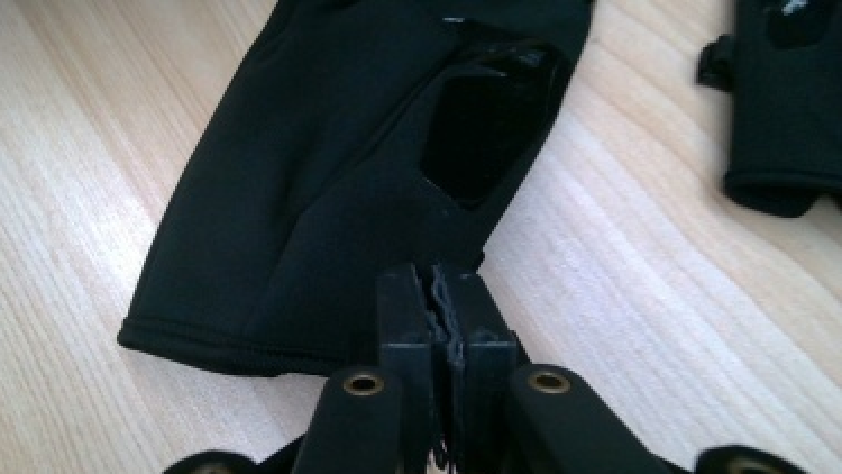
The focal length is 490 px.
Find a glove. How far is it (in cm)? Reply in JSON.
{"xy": [385, 115], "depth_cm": 14.8}
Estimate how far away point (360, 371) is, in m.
0.073
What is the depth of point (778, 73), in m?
0.144
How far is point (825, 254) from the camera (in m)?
0.145
